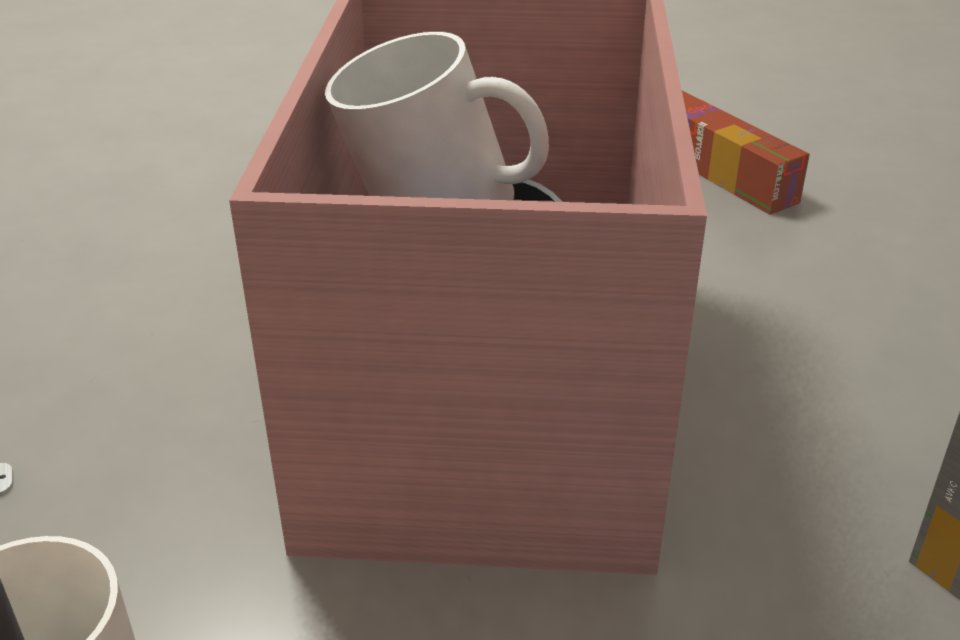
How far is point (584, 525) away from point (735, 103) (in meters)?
0.631

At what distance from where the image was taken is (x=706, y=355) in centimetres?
72.0

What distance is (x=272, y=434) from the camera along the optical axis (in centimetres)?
52.6

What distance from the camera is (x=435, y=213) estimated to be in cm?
44.5

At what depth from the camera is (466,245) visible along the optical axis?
1.488 feet

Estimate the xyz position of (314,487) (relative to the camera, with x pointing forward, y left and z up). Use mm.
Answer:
(545, 85, -86)

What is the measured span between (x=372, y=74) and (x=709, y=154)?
400 millimetres

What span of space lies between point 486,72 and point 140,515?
1.178 ft

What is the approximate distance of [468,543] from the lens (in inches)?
22.09

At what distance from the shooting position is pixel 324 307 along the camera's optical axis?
0.478 m

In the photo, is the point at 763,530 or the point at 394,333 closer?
the point at 394,333

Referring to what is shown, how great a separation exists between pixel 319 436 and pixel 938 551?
32.4 cm

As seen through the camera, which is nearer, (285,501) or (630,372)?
(630,372)

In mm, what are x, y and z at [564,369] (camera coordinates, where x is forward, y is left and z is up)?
(489, -39, -23)

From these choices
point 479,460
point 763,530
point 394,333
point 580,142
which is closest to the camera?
point 394,333

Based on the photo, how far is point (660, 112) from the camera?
565mm

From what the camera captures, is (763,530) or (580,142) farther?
(580,142)

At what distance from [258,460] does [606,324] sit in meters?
0.265

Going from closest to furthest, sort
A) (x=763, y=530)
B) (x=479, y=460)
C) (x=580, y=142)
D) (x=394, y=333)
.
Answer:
(x=394, y=333), (x=479, y=460), (x=763, y=530), (x=580, y=142)

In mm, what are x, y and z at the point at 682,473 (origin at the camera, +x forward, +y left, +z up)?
(628, -120, -91)

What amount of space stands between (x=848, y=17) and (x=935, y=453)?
0.763m

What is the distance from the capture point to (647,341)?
0.476 meters

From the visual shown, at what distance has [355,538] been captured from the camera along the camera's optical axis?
1.854ft
